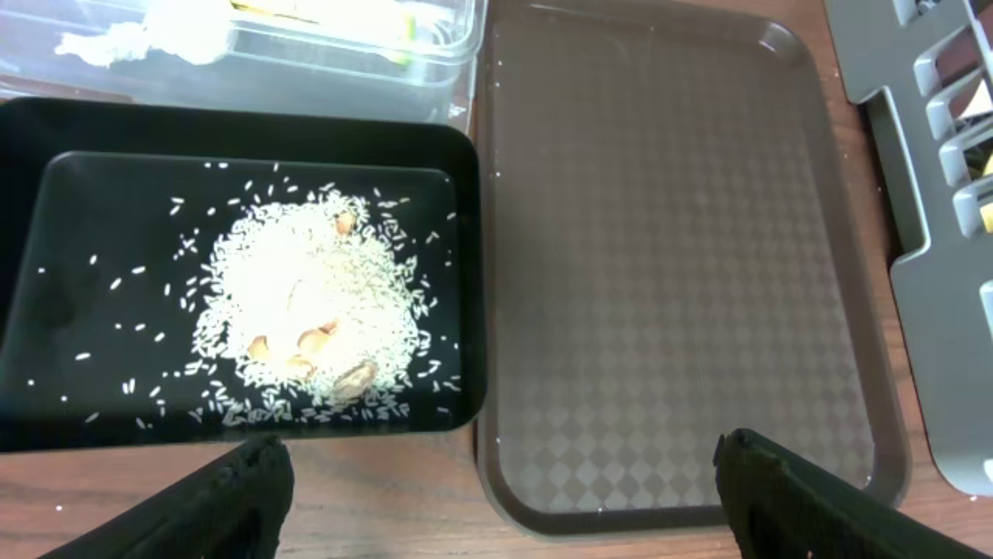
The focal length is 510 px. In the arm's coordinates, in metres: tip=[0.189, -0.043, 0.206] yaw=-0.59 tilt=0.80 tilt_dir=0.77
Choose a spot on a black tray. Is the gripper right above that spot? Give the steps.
Black tray: at (98, 160)
Where the gripper would land: (420, 451)
Error right in the picture ≈ -0.208 m
Error up in the picture ≈ 0.167 m
Picture right, in the arm's axes = (cos(yaw), sin(yaw)) = (cos(-0.59), sin(-0.59)) = (0.831, -0.556)
Picture up, in the arm's axes = (-sin(yaw), cos(yaw)) = (0.556, 0.831)
Move = error right × picture right + error up × picture up = -0.208 × (0.831, -0.556) + 0.167 × (0.556, 0.831) = (-0.080, 0.254) m
Target = tip + move = (0.189, -0.043) + (-0.080, 0.254) = (0.109, 0.211) m
Length of the move = √((-0.080)² + 0.254²) = 0.266 m
Lined up (within 0.02 m)? 0.266 ≥ 0.02, so no
